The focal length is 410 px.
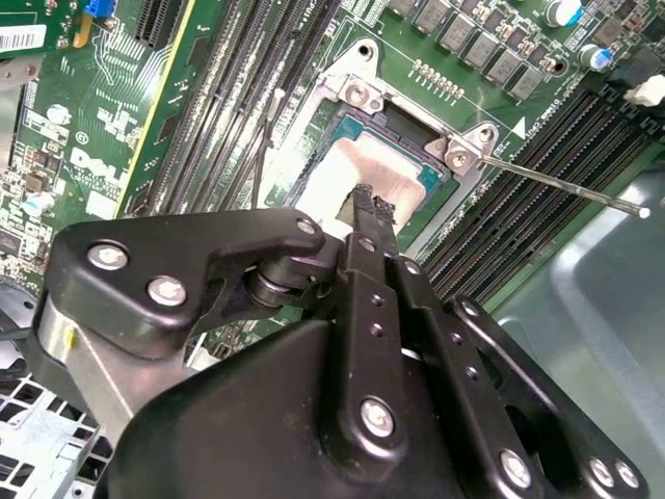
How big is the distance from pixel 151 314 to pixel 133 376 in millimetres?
10

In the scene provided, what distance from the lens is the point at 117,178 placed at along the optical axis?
0.584 ft

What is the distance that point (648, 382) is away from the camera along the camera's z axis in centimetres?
12.8

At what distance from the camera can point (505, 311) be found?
198 millimetres

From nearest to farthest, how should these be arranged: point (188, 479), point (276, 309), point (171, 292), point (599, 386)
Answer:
point (188, 479) → point (171, 292) → point (276, 309) → point (599, 386)

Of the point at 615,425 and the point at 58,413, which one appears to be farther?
the point at 58,413

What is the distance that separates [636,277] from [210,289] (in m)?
0.150

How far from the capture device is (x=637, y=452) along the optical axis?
12.1cm

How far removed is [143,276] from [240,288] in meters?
0.040

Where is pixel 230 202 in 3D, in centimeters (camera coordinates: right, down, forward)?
(-4.3, -2.0, 17.8)

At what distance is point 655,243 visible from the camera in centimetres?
15.0

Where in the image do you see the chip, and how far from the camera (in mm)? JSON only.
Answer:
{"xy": [339, 172], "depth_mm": 161}

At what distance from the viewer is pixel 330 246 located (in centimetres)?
12.1

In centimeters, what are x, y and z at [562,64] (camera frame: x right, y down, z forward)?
(8.2, -6.5, 14.4)

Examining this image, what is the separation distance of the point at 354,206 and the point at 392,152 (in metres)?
0.028

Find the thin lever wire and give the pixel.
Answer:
(562, 186)

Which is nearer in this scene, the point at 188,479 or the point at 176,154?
the point at 188,479

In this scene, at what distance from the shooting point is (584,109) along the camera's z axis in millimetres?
149

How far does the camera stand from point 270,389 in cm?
6.6
